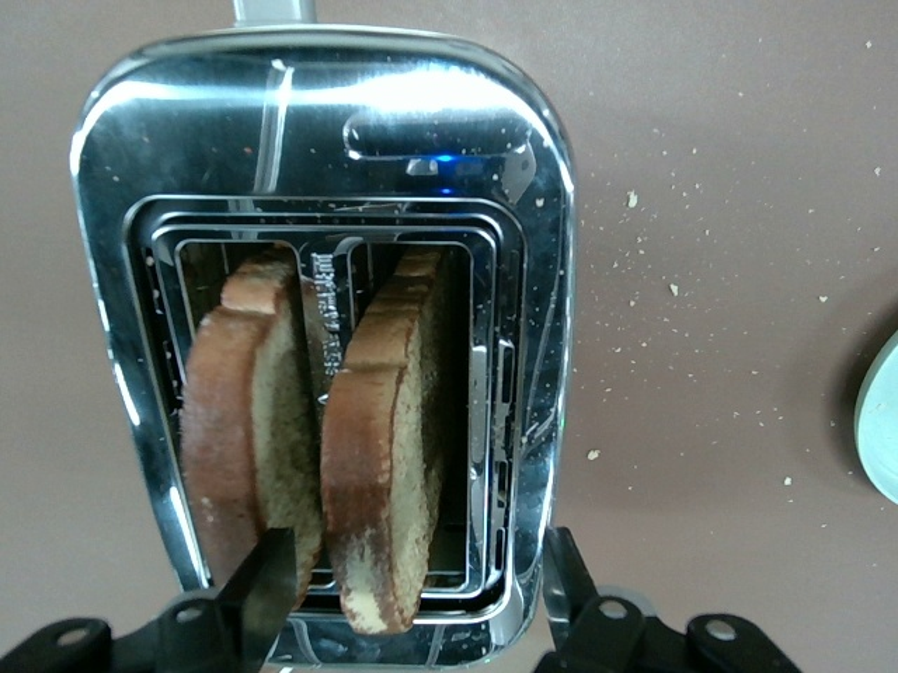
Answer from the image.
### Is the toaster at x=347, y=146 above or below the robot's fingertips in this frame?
above

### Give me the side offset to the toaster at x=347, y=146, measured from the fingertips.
left 18 mm

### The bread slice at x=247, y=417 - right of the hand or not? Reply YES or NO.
NO

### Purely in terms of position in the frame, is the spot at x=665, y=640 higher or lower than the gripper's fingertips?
lower

